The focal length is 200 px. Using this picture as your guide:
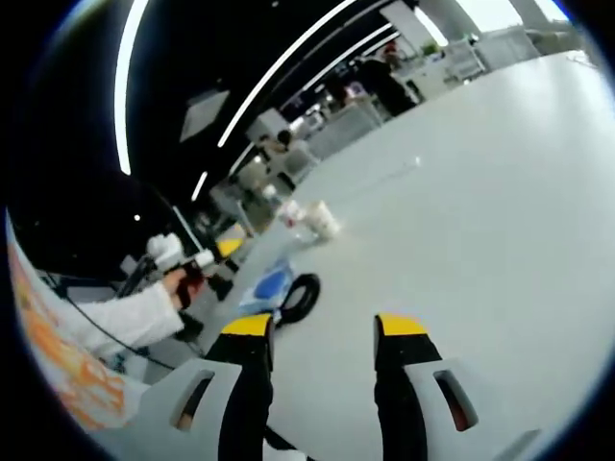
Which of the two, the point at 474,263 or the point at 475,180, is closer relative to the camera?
the point at 474,263

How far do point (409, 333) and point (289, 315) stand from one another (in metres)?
0.30

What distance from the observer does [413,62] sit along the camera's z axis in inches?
123.86

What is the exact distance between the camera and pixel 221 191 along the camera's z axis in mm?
4638

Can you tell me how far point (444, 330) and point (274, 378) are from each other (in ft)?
0.86

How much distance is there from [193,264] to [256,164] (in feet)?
15.41

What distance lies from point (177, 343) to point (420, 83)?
3514 mm

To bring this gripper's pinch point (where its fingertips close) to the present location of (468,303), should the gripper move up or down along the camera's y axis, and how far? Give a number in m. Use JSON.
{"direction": "down", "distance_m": 0.027}

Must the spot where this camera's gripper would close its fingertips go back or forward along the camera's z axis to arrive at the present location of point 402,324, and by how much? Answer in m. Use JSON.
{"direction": "back", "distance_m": 0.040}

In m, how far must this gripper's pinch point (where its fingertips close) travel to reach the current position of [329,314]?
0.19

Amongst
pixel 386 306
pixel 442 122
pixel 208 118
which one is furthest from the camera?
pixel 208 118

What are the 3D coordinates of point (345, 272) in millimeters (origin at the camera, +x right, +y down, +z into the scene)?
(46, 83, 348)

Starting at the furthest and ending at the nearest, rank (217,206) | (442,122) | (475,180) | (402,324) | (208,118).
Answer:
1. (217,206)
2. (208,118)
3. (442,122)
4. (475,180)
5. (402,324)

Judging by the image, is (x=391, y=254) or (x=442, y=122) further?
(x=442, y=122)

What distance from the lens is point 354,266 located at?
34.3 cm

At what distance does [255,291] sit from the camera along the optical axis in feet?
1.45

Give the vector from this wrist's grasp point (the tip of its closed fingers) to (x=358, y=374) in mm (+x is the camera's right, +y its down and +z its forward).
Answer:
(35, 117, 59)

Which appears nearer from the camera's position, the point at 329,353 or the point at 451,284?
the point at 451,284

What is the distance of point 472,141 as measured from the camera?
327 mm

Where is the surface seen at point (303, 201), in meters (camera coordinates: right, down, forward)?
(-0.068, -0.101, 0.876)

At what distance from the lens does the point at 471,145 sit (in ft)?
1.06

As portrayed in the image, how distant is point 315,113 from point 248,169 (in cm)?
221.2

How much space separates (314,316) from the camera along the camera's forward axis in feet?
1.03

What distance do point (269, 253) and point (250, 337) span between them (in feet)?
2.08

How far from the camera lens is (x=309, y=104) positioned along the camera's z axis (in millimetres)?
3170

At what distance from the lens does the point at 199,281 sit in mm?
360

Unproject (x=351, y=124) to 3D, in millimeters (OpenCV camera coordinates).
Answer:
(190, -592, 1096)
